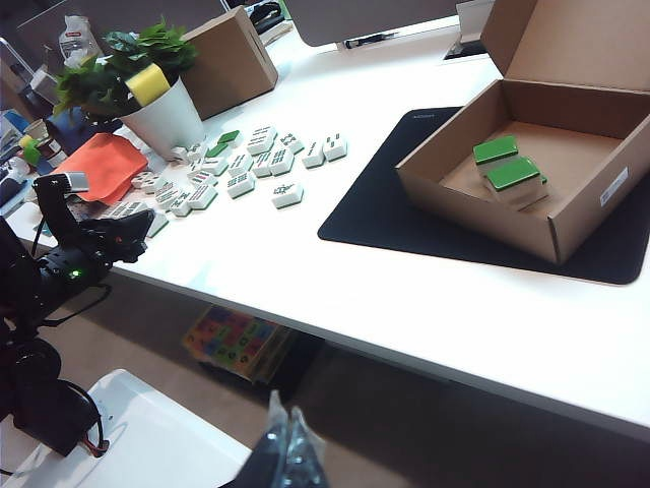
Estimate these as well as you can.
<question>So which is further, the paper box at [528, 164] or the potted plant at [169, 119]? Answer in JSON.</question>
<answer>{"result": "potted plant"}</answer>
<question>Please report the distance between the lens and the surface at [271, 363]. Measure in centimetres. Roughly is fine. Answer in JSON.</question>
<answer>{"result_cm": 140}</answer>
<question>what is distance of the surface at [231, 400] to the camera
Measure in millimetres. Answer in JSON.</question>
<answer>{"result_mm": 1508}</answer>
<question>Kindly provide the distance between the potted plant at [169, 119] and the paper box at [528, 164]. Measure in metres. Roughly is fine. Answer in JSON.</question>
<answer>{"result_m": 0.77}</answer>
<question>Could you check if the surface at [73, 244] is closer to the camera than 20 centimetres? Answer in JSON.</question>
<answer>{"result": false}</answer>
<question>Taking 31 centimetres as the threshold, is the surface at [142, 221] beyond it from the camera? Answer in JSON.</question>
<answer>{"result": true}</answer>
